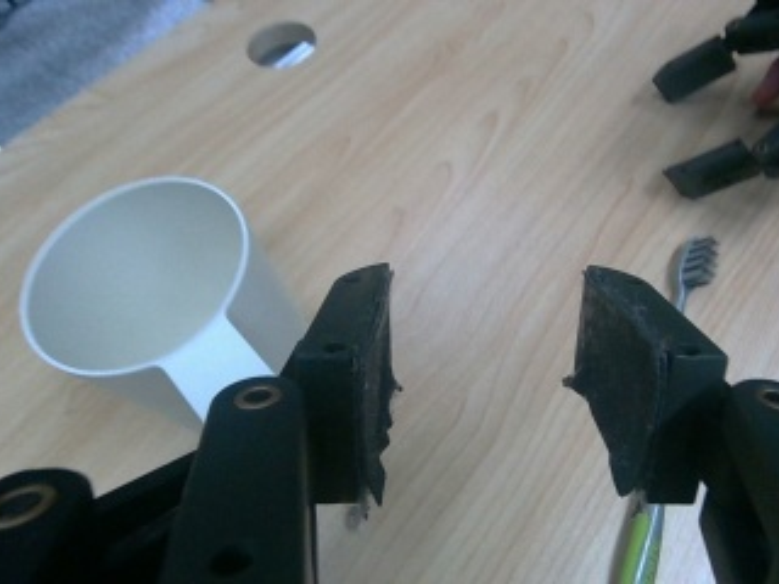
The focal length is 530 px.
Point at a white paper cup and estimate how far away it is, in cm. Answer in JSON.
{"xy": [159, 315], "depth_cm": 22.8}
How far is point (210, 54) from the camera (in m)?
0.375
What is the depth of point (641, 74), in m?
0.338
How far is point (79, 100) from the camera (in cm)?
36.0
